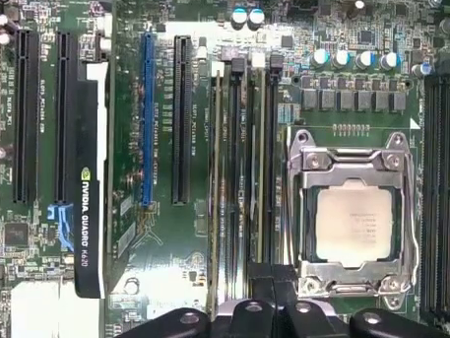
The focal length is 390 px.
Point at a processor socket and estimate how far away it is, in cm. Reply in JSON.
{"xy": [349, 198], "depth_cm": 21.6}
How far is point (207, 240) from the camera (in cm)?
21.6
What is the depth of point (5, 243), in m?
0.206
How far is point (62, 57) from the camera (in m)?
0.200
